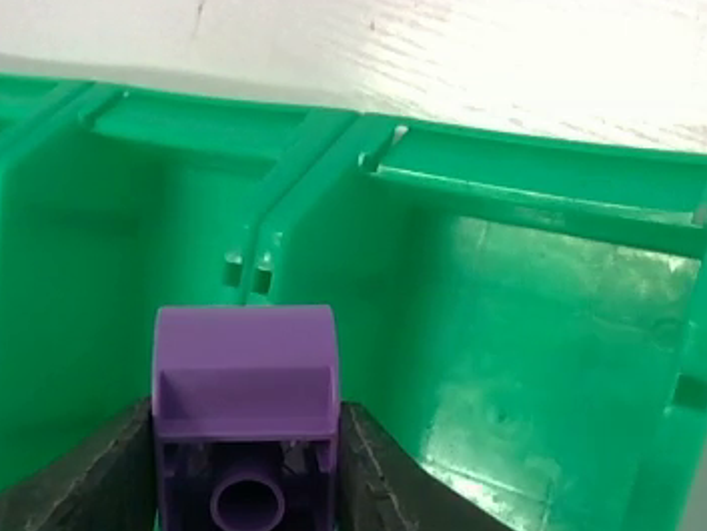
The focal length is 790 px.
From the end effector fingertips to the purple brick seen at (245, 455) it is 0.008 m.
